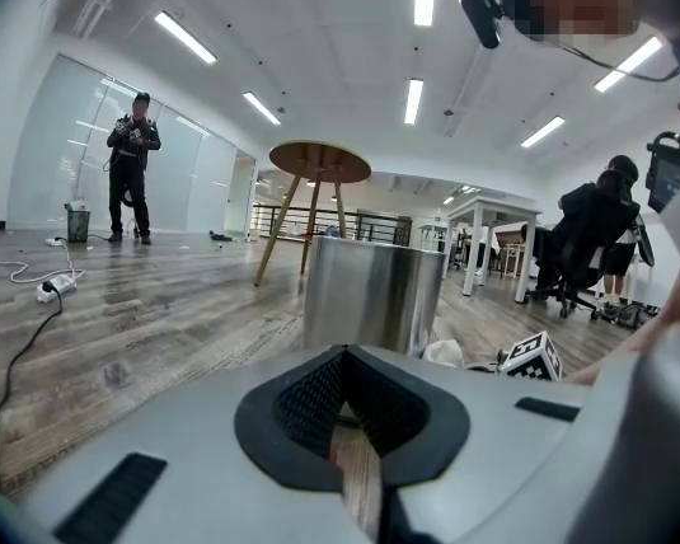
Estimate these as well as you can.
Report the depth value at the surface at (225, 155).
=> Approximately 380 cm.
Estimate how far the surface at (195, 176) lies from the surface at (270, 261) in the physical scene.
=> Approximately 347 cm.
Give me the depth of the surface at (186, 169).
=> Approximately 295 cm.
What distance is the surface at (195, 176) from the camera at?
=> Approximately 322 cm.
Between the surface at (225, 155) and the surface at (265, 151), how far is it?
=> Approximately 145 cm.
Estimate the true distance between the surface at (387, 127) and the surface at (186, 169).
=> Approximately 483 cm.
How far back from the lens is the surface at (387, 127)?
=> Approximately 414 cm.
